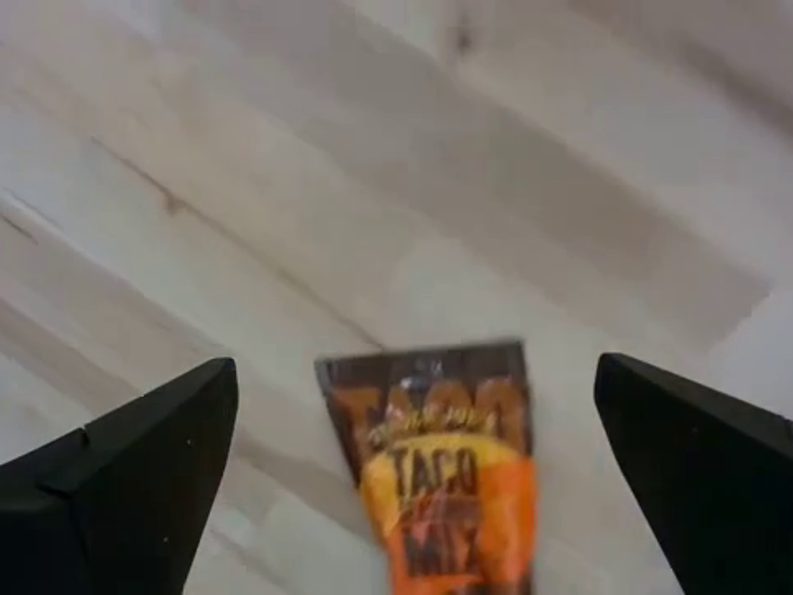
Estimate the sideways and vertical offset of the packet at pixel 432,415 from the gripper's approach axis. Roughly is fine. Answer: Aligning the claw with the packet at pixel 432,415 in the gripper's own frame takes 1 cm right and 6 cm down.
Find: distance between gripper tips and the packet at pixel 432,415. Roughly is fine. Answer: Straight-line range from the fingertips to the packet at pixel 432,415: 9 cm.
